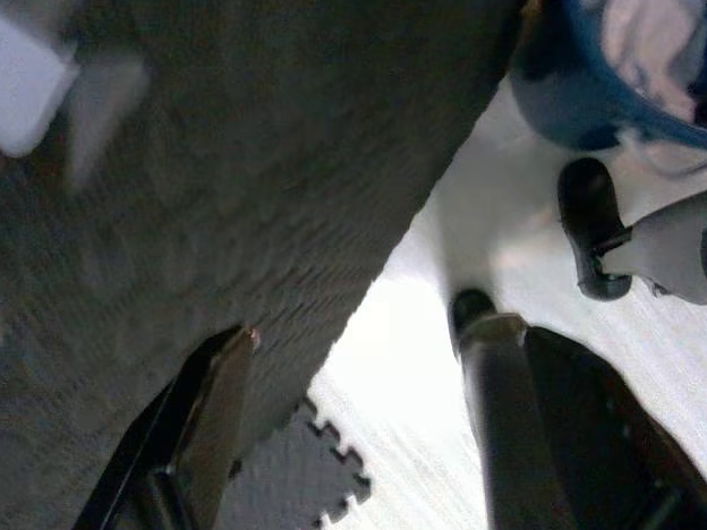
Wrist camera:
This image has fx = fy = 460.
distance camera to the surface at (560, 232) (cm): 61.2
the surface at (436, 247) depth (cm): 62.0
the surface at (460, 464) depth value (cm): 65.7
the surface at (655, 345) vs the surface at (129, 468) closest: surface at (129, 468)
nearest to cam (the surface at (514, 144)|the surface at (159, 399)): surface at (159, 399)
